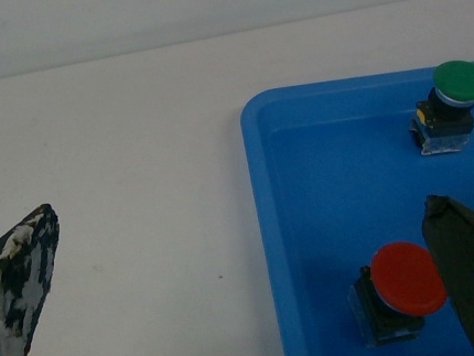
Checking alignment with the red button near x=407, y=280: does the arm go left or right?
Right.

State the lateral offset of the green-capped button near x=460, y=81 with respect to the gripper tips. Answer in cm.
17.2 cm right.

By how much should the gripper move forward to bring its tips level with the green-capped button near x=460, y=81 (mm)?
~205 mm.

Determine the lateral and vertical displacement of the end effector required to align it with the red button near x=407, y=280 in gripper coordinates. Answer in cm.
9.5 cm right, 11.5 cm down.

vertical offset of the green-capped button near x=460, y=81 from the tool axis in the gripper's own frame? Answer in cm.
6.5 cm down.

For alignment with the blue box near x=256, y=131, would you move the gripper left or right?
Right.

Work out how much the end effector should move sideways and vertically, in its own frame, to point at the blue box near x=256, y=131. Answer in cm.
3.4 cm right, 12.0 cm down.

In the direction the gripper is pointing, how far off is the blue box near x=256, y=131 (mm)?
~226 mm.

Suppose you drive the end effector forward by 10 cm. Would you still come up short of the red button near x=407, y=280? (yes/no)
No.

